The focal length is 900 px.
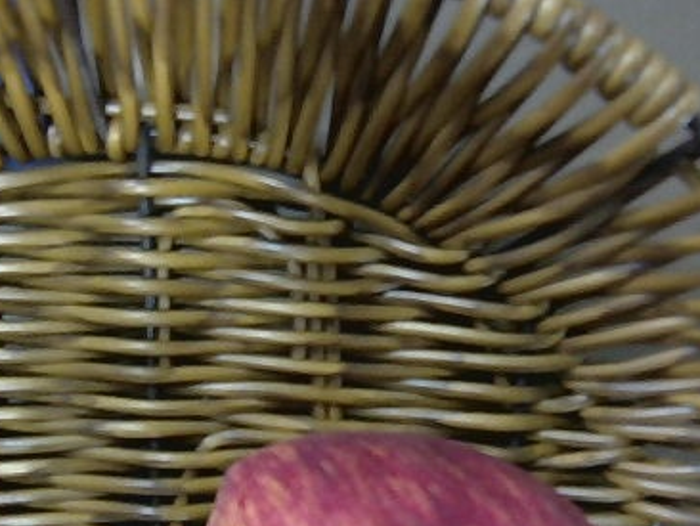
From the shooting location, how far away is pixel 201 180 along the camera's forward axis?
0.548 feet

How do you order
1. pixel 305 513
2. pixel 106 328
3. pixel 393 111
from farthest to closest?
pixel 106 328 → pixel 393 111 → pixel 305 513

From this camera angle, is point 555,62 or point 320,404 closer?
point 555,62

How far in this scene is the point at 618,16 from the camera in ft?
0.557

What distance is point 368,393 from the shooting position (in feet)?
0.587

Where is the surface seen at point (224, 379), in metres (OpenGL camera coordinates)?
(-0.025, -0.023, -0.176)

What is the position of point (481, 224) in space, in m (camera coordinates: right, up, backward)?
(0.024, 0.007, -0.165)

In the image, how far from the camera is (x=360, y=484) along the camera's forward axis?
0.418ft

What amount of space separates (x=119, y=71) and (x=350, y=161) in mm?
43

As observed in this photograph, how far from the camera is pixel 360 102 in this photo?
0.501 ft

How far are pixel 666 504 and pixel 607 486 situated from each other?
1.2 cm

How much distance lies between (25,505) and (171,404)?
3.9 cm

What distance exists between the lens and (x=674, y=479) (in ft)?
0.566

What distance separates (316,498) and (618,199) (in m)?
0.071

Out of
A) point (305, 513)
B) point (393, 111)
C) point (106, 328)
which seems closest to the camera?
point (305, 513)

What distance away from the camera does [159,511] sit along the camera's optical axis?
18.0cm

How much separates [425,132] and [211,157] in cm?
4.1

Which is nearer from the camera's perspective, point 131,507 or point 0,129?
point 0,129

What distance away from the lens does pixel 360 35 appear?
0.467ft

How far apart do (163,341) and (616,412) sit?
9.0 centimetres

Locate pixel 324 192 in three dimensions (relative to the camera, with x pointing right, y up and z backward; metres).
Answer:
(-0.005, 0.013, -0.169)

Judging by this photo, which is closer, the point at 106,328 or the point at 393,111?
the point at 393,111

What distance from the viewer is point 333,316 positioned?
0.568 feet
